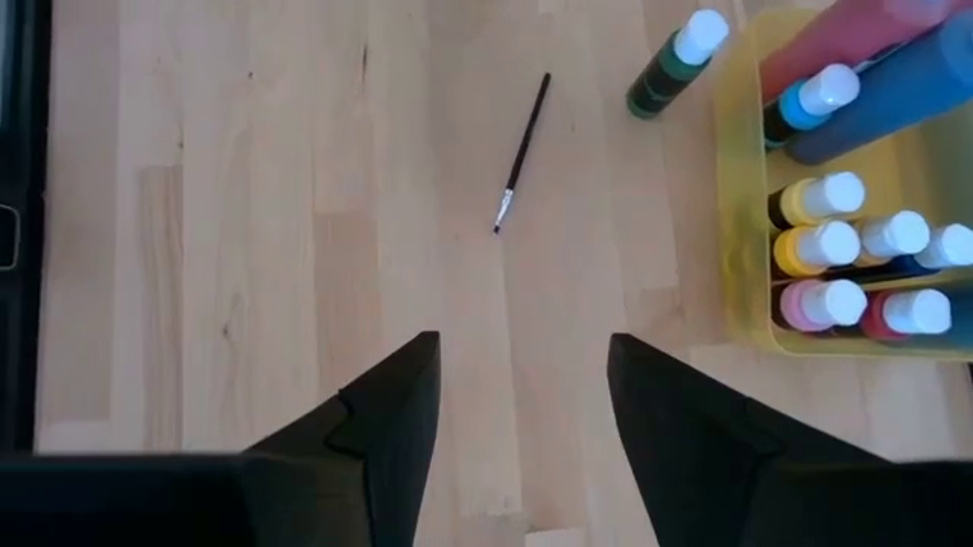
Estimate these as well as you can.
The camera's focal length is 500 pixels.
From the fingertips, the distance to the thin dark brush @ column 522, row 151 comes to 12.0 in.
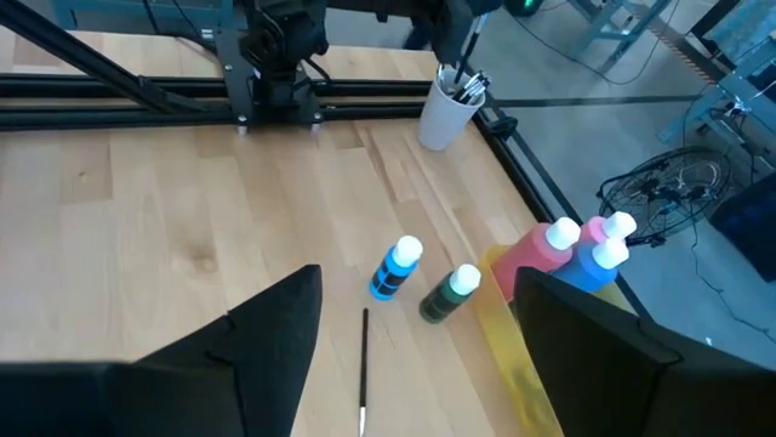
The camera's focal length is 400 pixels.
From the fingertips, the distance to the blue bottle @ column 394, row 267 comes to 12.1 in.
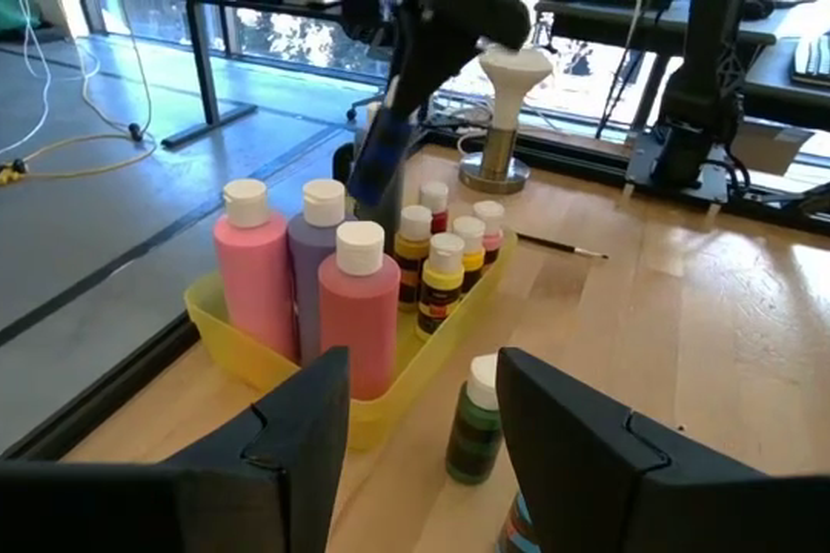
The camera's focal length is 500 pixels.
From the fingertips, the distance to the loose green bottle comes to 8.3 in.
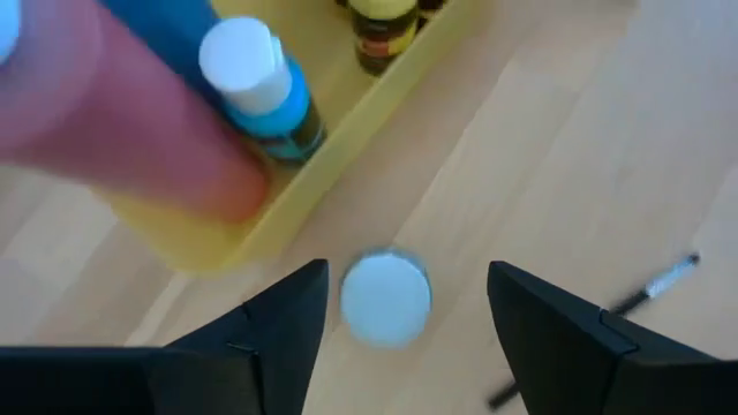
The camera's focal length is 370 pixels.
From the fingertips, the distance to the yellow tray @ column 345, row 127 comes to 2.9 in.
